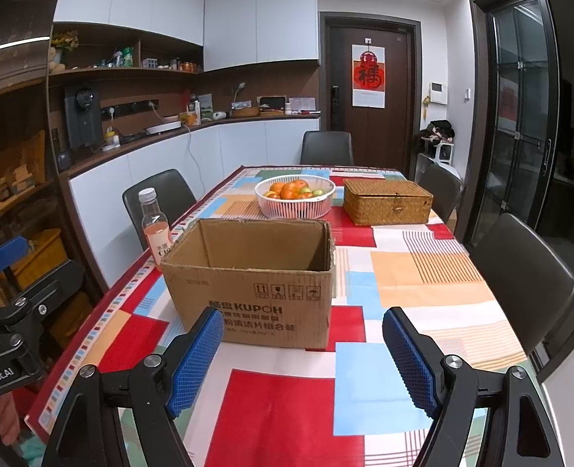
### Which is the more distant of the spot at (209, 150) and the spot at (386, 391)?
The spot at (209, 150)

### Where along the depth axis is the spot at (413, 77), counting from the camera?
Approximately 187.7 centimetres

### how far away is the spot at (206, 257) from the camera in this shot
Approximately 46.1 centimetres

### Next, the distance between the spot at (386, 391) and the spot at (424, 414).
Approximately 6.7 centimetres

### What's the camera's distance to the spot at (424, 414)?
Approximately 23.0 centimetres

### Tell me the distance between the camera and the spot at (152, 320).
Approximately 41.1 centimetres

